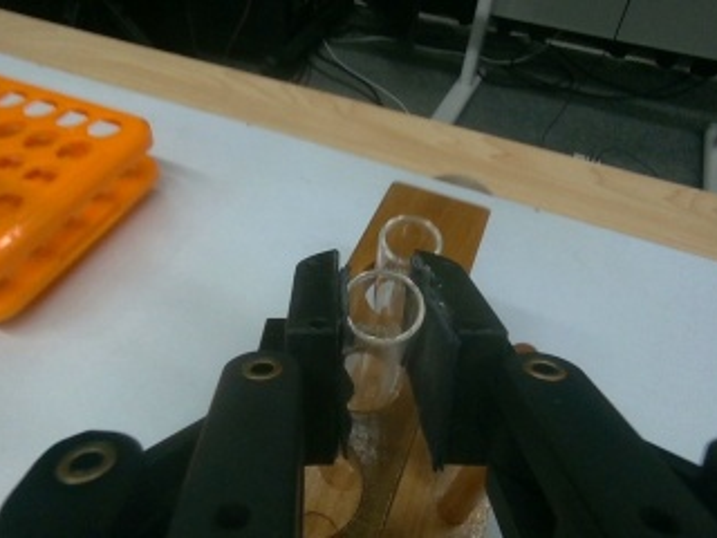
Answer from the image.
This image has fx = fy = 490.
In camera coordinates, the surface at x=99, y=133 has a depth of 0.261m.
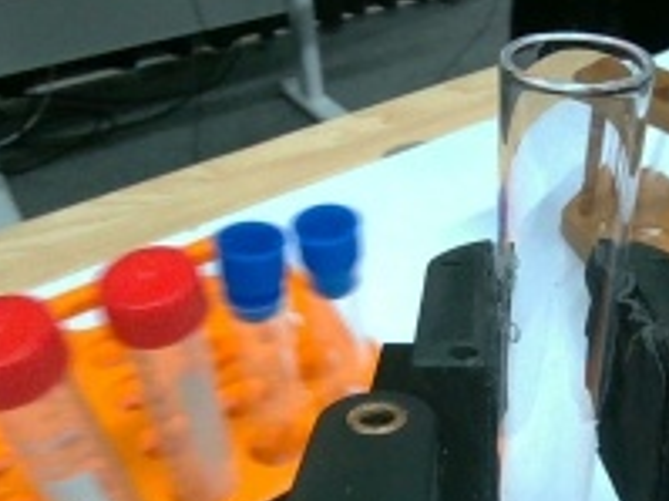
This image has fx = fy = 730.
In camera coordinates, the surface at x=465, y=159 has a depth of 0.423m.
